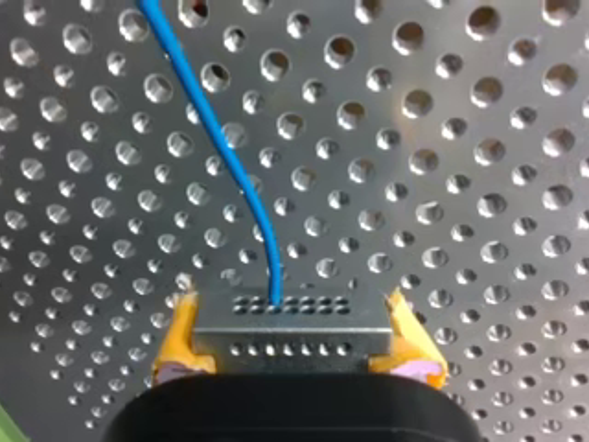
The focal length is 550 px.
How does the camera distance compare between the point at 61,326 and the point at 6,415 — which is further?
the point at 6,415

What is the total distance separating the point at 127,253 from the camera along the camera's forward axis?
225mm

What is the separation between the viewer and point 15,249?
231 millimetres

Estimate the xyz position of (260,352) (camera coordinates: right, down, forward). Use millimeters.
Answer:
(-7, 27, 115)

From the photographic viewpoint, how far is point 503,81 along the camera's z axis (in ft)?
0.544

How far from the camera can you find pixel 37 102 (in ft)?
0.624

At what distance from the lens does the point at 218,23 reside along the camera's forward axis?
0.548 ft

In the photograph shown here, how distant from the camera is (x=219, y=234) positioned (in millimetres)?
215

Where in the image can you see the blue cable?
(221, 139)

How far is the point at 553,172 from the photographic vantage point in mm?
180

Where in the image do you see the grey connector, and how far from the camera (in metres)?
[295, 325], 0.114 metres

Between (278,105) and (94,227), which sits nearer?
(278,105)

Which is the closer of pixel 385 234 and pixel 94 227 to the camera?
pixel 385 234

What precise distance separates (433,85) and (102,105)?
0.359ft

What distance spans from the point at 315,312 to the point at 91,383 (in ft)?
0.663

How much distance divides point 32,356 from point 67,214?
0.314 ft

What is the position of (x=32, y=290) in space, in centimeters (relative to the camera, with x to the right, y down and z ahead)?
(-11.7, 3.1, 24.4)

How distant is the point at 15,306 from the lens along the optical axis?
0.251 m

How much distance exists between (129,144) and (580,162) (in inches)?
5.89
